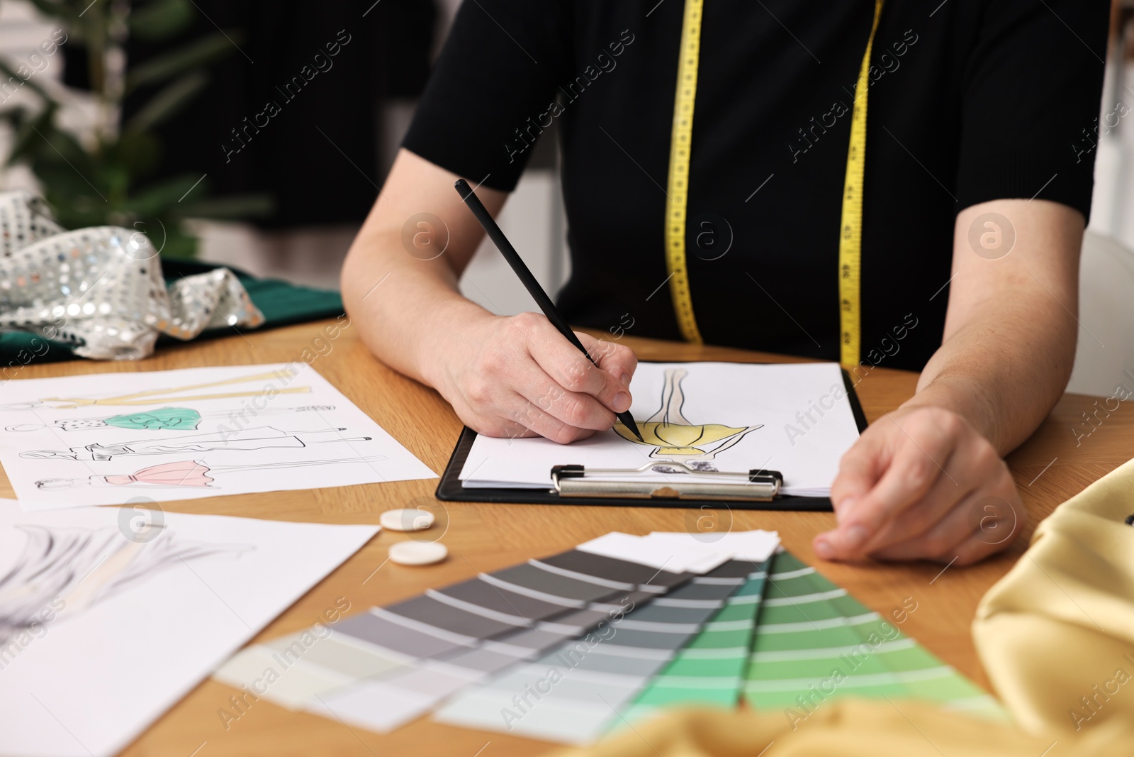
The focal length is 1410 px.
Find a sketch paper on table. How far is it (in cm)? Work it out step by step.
Location: (702, 431)
Edge pixels: (468, 461), (848, 410)
Apparent span = √((848 − 468)² + (461 − 410)²) = 383 px
Real span ≈ 23.2 cm
Depth = focal length × real span ÷ apparent span = 1410 × 23.2 ÷ 383 = 85.4 cm
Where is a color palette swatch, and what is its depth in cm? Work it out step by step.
Location: (607, 646)
Edge pixels: (215, 675), (975, 686)
Apparent span = √((975 − 215)² + (686 − 675)²) = 760 px
Real span ≈ 33.0 cm
Depth = focal length × real span ÷ apparent span = 1410 × 33.0 ÷ 760 = 61.2 cm
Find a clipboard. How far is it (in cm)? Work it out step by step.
Location: (642, 493)
Edge pixels: (434, 493), (863, 428)
Apparent span = √((863 − 434)² + (493 − 428)²) = 434 px
Real span ≈ 23.3 cm
Depth = focal length × real span ÷ apparent span = 1410 × 23.3 ÷ 434 = 75.7 cm
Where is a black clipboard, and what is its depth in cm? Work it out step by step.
Location: (553, 497)
Edge pixels: (434, 494), (863, 429)
Apparent span = √((863 − 434)² + (494 − 429)²) = 434 px
Real span ≈ 23.5 cm
Depth = focal length × real span ÷ apparent span = 1410 × 23.5 ÷ 434 = 76.3 cm
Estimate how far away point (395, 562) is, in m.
0.69
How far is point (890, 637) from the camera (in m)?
0.63
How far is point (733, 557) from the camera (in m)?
0.69
